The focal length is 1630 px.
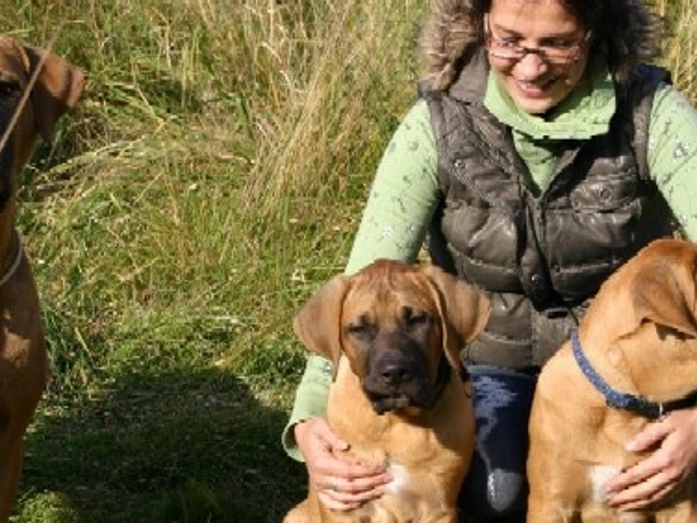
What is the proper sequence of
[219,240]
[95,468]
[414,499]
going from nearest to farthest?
[414,499], [95,468], [219,240]

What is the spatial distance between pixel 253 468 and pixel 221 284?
1.32m

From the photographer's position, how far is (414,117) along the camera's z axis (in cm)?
459

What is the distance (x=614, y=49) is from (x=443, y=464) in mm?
1229

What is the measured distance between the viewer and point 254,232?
21.9ft

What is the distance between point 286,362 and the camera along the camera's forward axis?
6.00 metres

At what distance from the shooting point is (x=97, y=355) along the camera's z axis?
607 cm

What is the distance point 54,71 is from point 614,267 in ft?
5.33

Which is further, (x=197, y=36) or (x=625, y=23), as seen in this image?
(x=197, y=36)

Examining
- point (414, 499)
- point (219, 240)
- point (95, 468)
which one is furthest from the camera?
point (219, 240)

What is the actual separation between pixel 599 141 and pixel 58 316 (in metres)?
2.48

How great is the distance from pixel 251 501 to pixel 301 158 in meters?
2.01

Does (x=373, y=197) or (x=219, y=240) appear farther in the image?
(x=219, y=240)

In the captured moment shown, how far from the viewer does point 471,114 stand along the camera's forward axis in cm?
447

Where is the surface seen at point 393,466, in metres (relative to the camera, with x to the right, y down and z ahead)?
(0.11, 0.52, 4.11)

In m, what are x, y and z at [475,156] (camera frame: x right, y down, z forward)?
(0.35, -0.29, 4.45)

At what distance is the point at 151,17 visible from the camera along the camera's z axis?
25.5 ft

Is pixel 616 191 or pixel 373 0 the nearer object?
pixel 616 191

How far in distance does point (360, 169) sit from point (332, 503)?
2.85 metres

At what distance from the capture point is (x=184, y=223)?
6762 millimetres

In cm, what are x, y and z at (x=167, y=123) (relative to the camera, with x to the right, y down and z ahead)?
(-82, -63, 741)

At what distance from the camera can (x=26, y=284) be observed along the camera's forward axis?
4021 millimetres

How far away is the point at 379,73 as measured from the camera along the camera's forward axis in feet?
22.7
